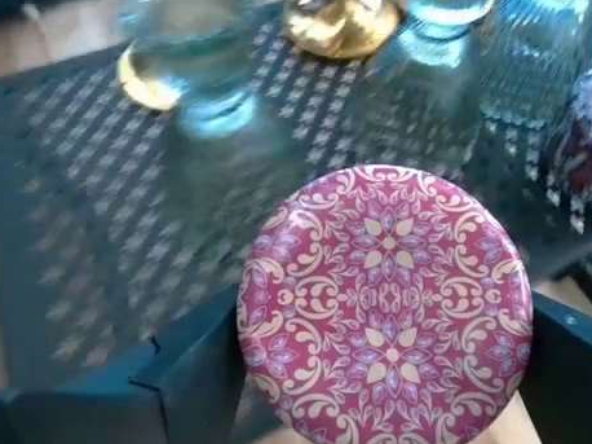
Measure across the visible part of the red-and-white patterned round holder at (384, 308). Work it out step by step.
Actual size: about 5.9 cm
Edges: (238, 312), (531, 312)
Apparent size = 531 - 238 = 293 px
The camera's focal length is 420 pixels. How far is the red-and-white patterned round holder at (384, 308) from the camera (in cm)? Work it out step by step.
Distance from the camera = focal length * actual size / apparent size = 420 * 5.9 / 293 = 8.5 cm
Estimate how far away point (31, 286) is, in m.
0.17
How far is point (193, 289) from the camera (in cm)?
16.8
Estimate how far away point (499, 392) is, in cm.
8.2
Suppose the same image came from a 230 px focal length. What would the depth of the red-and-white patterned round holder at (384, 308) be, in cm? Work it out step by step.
Distance from the camera = focal length * actual size / apparent size = 230 * 5.9 / 293 = 4.6 cm
